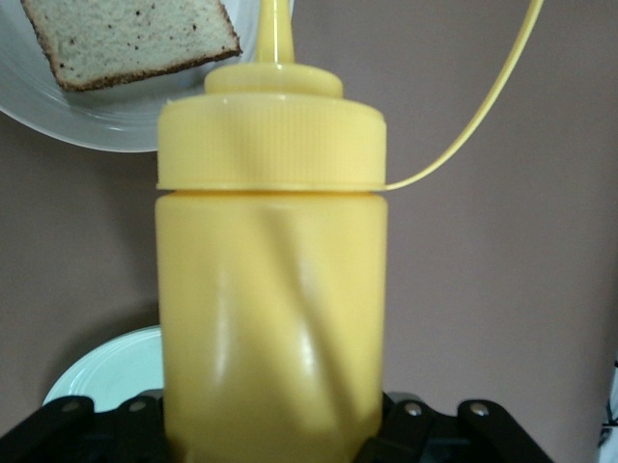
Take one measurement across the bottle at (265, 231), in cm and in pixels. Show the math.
True span ≈ 5.7 cm
Opposite edges: (156, 231), (385, 231)
Apparent span = 385 − 156 = 229 px
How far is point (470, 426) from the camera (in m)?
0.096
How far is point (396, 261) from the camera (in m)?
0.334
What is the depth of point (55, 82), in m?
0.222
